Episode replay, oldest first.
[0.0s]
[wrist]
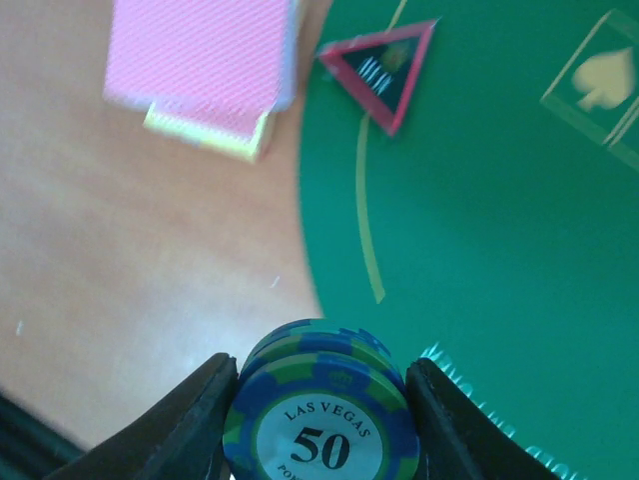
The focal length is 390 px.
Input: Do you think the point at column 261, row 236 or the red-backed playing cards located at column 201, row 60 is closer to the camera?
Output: the red-backed playing cards located at column 201, row 60
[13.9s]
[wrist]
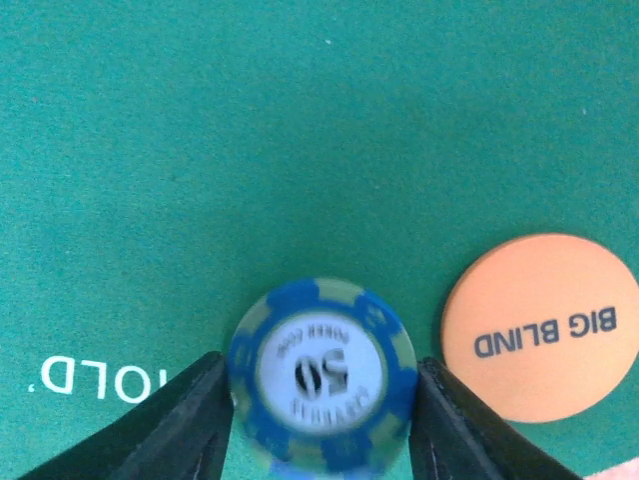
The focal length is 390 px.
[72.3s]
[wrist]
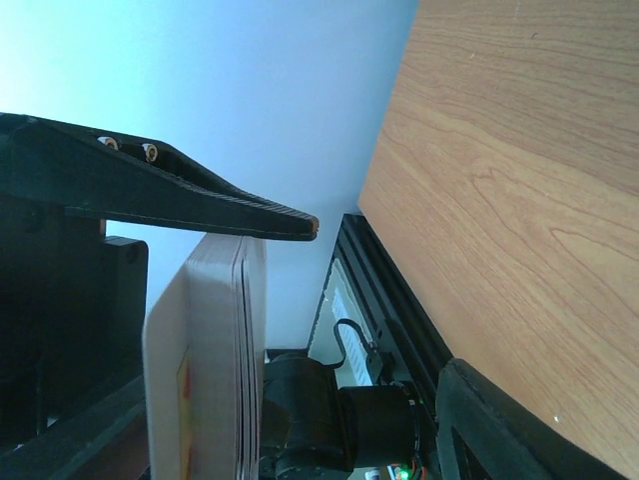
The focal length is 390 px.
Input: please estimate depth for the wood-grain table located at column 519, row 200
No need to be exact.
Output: roughly 246mm
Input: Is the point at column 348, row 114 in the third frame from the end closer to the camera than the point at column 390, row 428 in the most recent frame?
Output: yes
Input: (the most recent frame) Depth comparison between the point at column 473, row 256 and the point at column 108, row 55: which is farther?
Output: the point at column 108, row 55
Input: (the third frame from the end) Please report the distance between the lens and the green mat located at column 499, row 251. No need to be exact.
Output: roughly 218mm
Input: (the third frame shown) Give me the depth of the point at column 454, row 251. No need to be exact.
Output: roughly 306mm
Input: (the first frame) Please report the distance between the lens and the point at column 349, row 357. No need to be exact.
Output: roughly 77mm
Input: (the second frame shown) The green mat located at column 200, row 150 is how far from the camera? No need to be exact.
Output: roughly 89mm
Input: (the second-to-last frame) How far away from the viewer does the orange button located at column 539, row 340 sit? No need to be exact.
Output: roughly 95mm
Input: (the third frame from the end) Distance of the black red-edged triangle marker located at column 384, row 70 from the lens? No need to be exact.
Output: roughly 209mm
